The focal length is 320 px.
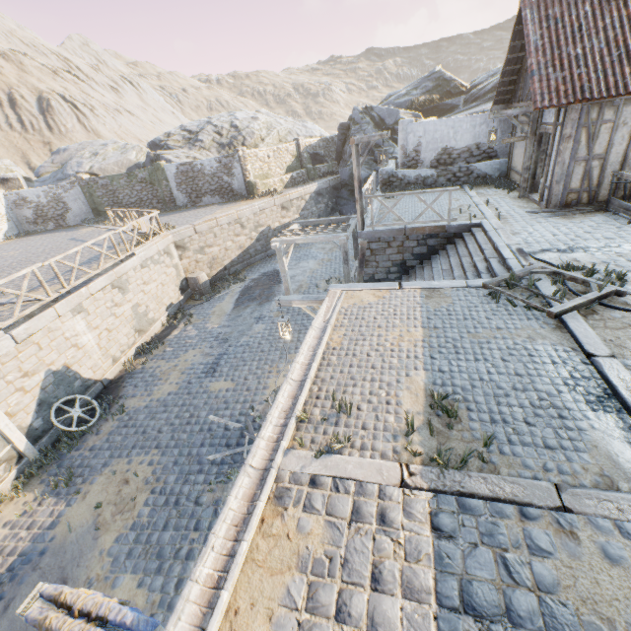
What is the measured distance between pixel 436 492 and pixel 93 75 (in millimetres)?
93595

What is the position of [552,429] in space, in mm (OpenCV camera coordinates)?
(2710, 1301, 3605)

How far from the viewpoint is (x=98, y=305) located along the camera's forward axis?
442 inches

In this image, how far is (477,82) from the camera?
2739 cm

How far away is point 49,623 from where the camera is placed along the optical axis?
2.91 metres

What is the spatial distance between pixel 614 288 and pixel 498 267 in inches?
93.9

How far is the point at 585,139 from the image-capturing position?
29.7 ft

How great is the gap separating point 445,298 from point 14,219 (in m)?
31.3

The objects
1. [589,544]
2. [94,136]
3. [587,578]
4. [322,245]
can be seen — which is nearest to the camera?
[587,578]

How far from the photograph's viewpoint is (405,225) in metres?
11.2

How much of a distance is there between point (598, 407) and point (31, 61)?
7817 centimetres

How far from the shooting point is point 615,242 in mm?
7508

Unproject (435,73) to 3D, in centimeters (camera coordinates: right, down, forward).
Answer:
(1029, -2080, 2711)

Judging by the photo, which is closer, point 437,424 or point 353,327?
point 437,424

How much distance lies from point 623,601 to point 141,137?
65.1 m

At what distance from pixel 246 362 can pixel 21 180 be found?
1066 inches

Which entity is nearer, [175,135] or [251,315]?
[251,315]

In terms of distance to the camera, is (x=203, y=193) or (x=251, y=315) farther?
(x=203, y=193)

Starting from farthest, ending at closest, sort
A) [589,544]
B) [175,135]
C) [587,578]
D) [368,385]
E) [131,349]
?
1. [175,135]
2. [131,349]
3. [368,385]
4. [589,544]
5. [587,578]

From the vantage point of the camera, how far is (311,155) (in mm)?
26797

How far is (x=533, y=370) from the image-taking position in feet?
14.5

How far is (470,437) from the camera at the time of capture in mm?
3676

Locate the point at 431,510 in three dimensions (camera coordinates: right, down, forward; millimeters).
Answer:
(1114, 1873, 3035)
